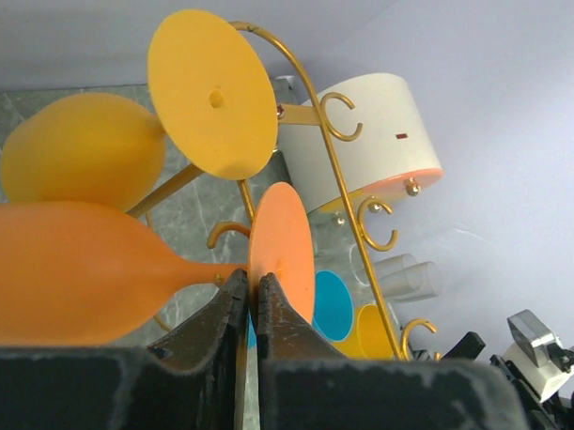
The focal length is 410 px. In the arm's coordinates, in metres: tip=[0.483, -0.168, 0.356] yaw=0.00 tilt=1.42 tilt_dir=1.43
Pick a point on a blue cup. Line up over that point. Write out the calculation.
Blue cup: at (333, 319)
Spot straight below the gripper: (11, 367)
Gap right in the picture ≈ 0.299 m
Gap up in the picture ≈ 0.076 m
Picture right, in the arm's axes = (cos(yaw), sin(yaw)) = (cos(0.00), sin(0.00)) = (1.000, 0.000)
Picture up, in the arm's axes = (-sin(yaw), cos(yaw)) = (0.000, 1.000)
Move = gap right × picture right + gap up × picture up = 0.299 × (1.000, 0.000) + 0.076 × (0.000, 1.000) = (0.299, 0.076) m
New position = tip + move = (0.483, -0.168) + (0.299, 0.076) = (0.782, -0.092) m
Distance to move = √(0.299² + 0.076²) = 0.309 m
Already lined up (within 0.02 m)? 0.309 ≥ 0.02, so no
